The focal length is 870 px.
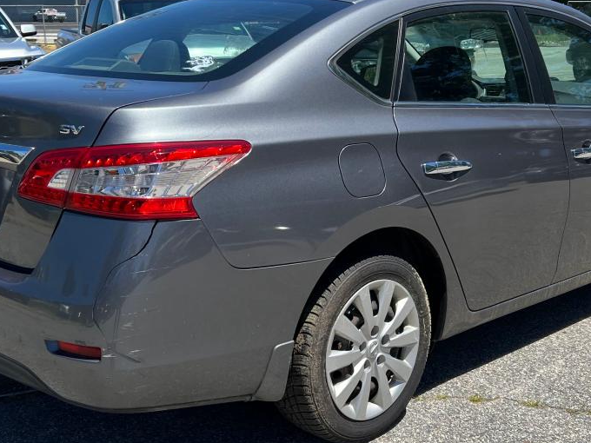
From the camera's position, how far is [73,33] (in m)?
13.0

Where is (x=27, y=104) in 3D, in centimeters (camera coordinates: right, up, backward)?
(-88, 39, -285)

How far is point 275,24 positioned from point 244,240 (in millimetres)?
1028

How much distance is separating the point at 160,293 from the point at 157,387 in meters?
0.32

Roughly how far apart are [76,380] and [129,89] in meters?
0.97

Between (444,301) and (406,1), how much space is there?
1.22 metres

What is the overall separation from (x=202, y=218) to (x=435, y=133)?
1115mm

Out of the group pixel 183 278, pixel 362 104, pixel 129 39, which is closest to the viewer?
pixel 183 278

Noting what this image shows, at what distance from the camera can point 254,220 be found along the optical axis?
9.01ft

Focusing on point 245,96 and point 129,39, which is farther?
point 129,39

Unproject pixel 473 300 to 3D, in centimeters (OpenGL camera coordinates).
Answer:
(73, -33, -362)

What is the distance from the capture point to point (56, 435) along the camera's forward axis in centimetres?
338

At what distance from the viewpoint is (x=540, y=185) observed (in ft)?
12.4

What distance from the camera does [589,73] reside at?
14.2 feet

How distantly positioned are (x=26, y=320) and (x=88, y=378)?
0.28 m

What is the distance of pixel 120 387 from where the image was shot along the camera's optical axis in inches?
105

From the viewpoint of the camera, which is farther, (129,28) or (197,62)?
(129,28)

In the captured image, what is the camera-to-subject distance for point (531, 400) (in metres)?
3.72

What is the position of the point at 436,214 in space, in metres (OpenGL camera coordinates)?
(0.53, 0.03, -3.30)

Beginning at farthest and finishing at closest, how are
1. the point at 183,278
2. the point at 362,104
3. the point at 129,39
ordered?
the point at 129,39 → the point at 362,104 → the point at 183,278

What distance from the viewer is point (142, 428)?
348 cm

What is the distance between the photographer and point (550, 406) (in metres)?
3.66

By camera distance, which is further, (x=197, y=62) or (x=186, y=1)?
(x=186, y=1)
